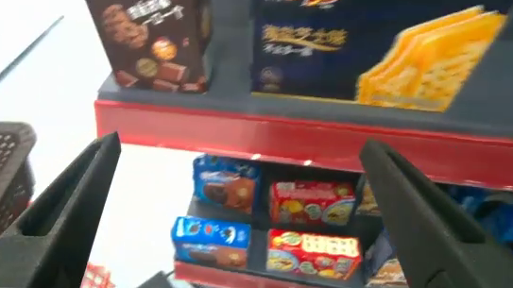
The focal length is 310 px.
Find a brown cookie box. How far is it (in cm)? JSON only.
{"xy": [153, 37], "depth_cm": 24.4}
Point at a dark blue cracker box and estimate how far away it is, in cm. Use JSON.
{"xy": [375, 46], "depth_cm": 22.0}
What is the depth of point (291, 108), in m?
0.262
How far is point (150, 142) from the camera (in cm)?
29.5
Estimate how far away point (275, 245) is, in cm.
51.7
